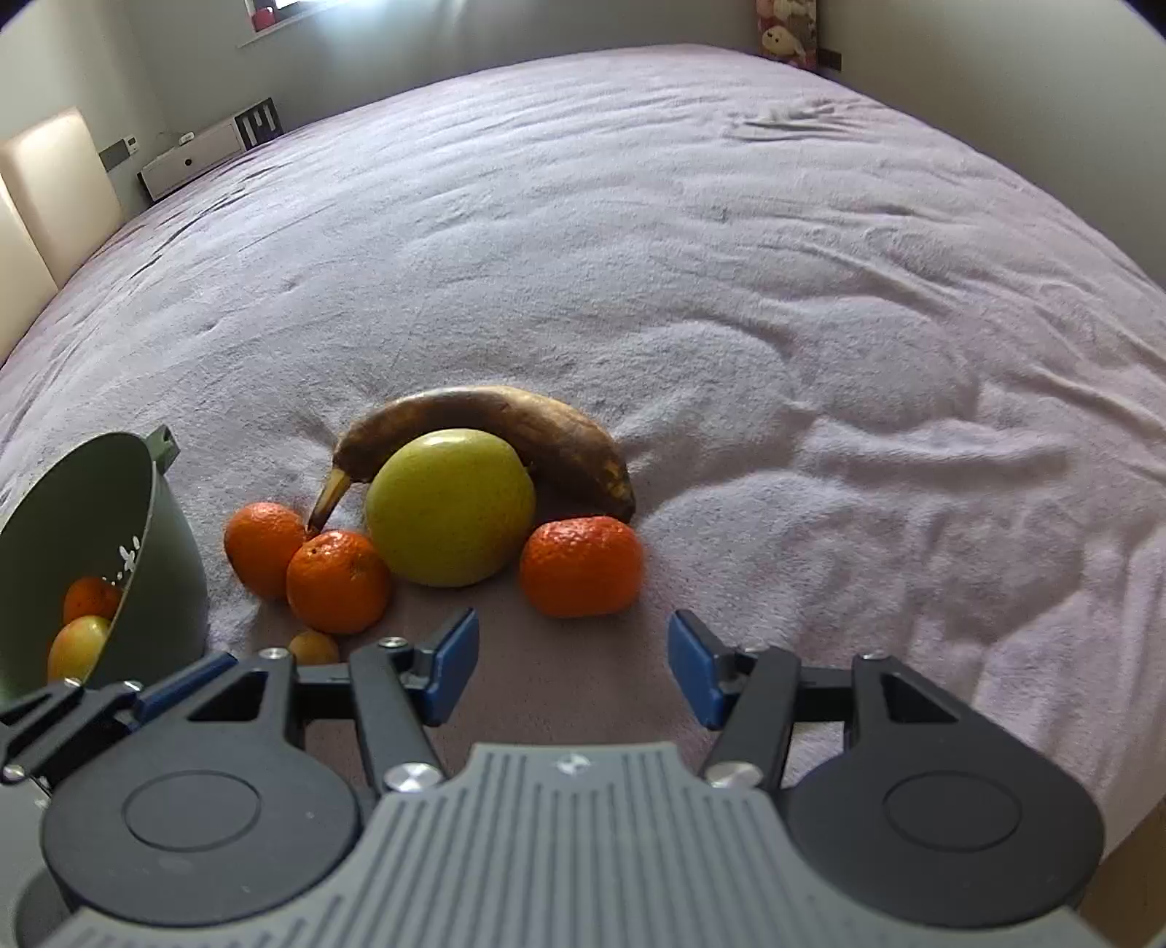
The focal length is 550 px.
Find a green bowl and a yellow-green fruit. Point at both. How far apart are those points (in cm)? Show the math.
Green bowl: at (107, 534), depth ≈ 25.8 cm
Yellow-green fruit: at (451, 502), depth ≈ 20.5 cm
Offset in the image plane ≈ 25.9 cm
Depth offset = 25.8 − 20.5 = 5.3 cm
Distance = √(offset in the image plane² + depth offset²) = √(25.9² + 5.3²) = 26.4 cm
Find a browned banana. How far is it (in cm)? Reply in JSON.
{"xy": [556, 439], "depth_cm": 22.6}
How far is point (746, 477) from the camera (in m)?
0.238
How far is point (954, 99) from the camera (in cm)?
108.7
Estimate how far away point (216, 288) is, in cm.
51.0
